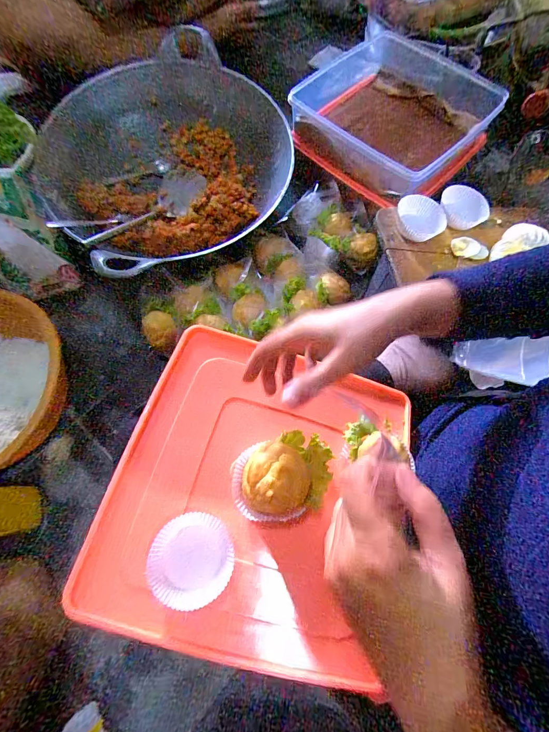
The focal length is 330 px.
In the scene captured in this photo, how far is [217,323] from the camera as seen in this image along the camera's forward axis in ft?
1.71

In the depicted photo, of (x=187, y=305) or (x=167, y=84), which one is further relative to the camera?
(x=167, y=84)

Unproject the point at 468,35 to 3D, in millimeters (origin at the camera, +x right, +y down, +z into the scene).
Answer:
(439, -744, 711)

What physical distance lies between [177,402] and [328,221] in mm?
428

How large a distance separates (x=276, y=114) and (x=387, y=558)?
70.9 cm

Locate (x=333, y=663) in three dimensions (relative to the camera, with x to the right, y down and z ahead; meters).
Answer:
(0.052, 0.257, 0.289)

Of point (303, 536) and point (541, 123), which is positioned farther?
point (541, 123)

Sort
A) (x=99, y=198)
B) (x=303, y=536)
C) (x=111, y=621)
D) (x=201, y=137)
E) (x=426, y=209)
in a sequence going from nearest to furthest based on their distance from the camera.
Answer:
(x=111, y=621) → (x=303, y=536) → (x=426, y=209) → (x=99, y=198) → (x=201, y=137)

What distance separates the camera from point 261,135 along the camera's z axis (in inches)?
25.27

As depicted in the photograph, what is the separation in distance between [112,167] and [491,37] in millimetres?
828

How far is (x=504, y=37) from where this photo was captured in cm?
66.0

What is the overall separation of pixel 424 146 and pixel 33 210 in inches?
28.78

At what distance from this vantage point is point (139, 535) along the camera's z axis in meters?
0.32

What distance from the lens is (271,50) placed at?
2.845 feet

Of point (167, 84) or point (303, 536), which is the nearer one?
point (303, 536)

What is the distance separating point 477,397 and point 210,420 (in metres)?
0.32

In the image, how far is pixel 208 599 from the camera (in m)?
0.29

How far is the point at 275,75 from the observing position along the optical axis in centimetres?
94.2

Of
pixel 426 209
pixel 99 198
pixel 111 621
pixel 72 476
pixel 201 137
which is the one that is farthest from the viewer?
pixel 201 137

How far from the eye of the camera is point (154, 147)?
65.3cm

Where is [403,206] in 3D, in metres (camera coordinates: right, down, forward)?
(0.182, -0.224, 0.451)

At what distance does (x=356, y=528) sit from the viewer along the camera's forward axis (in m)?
0.17

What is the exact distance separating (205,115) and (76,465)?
67.6 centimetres
